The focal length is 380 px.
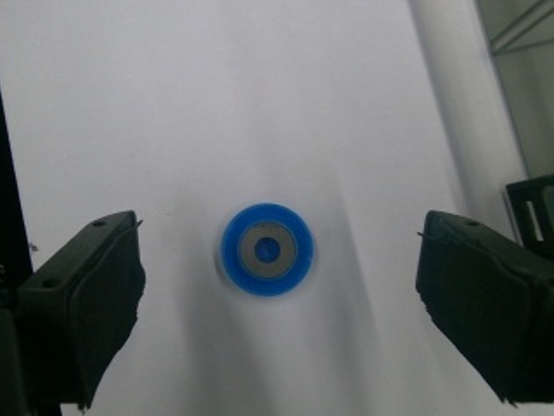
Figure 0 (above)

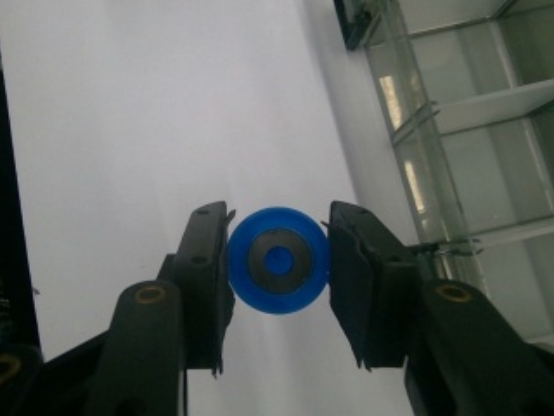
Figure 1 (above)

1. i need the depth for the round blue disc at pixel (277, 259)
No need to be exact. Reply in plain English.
Maybe 93 millimetres.
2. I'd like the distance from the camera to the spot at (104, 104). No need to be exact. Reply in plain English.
Around 168 millimetres.
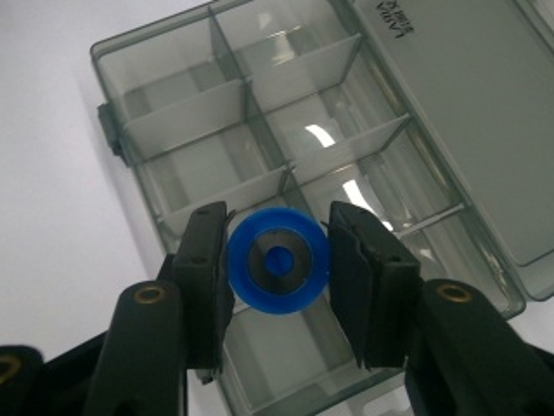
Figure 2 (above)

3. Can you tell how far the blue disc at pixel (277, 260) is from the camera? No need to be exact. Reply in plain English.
The camera is 93 millimetres from the blue disc at pixel (277, 260).
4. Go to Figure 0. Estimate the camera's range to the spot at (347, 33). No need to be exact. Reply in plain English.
133 millimetres or so.
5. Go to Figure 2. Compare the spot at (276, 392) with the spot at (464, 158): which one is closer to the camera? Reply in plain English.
It looks like the spot at (276, 392) is nearer.
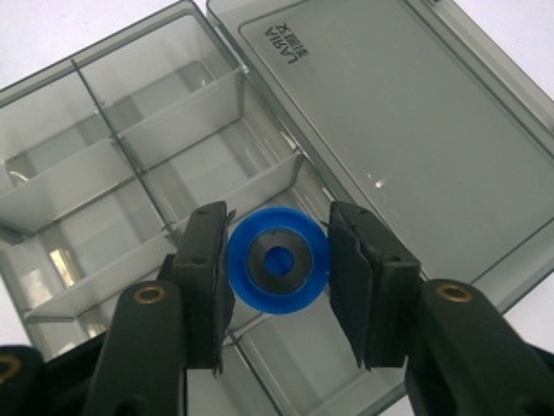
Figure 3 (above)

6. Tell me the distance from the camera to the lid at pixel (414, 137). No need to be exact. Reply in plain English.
211 millimetres.
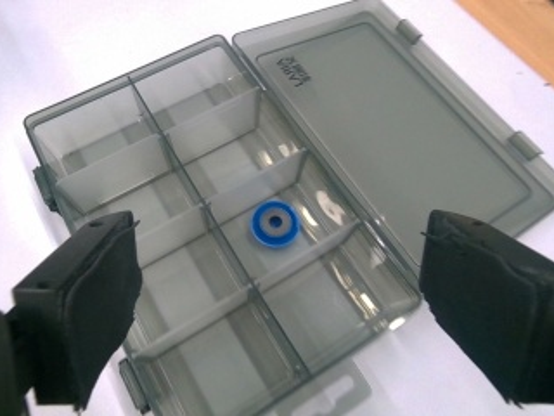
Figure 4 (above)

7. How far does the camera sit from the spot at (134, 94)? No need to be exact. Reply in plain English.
It's about 224 millimetres away.
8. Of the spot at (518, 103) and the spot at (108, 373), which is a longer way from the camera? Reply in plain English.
Farther: the spot at (518, 103)
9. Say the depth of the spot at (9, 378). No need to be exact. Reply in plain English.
Its depth is about 47 millimetres.
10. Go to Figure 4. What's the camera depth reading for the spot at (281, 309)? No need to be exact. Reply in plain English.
I'd estimate 216 millimetres.
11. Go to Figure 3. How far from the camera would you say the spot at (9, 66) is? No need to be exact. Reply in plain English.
The camera is 208 millimetres from the spot at (9, 66).
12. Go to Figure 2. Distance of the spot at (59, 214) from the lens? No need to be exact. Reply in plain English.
I'd say 199 millimetres.
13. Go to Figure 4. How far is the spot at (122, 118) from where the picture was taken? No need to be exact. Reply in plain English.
Roughly 241 millimetres.
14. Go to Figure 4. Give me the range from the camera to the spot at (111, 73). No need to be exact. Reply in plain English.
Looks like 267 millimetres.
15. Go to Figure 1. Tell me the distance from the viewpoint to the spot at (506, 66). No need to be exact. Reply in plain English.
Somewhere near 182 millimetres.
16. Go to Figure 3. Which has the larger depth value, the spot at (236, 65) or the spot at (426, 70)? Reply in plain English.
The spot at (426, 70) is farther.
